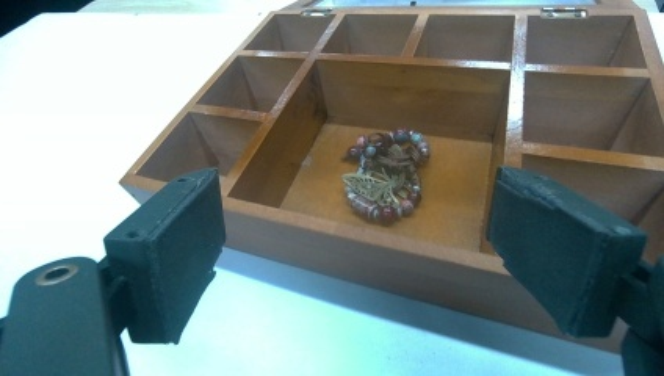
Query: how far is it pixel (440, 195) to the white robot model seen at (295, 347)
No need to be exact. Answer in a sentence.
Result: This image doesn't seem to have a white robot model in it.
